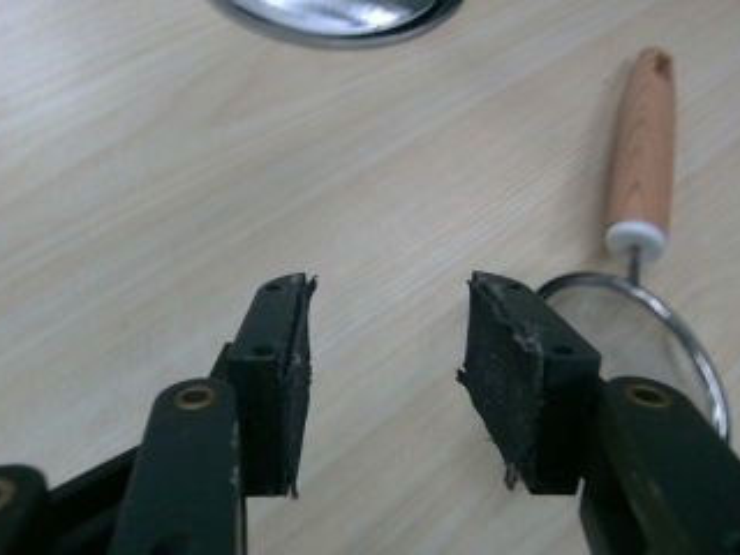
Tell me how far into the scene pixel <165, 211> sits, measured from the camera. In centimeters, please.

17.6

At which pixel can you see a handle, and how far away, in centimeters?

<641, 144>, 20.8 centimetres

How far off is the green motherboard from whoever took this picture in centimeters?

not in this picture

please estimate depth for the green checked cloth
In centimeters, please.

no green checked cloth in view

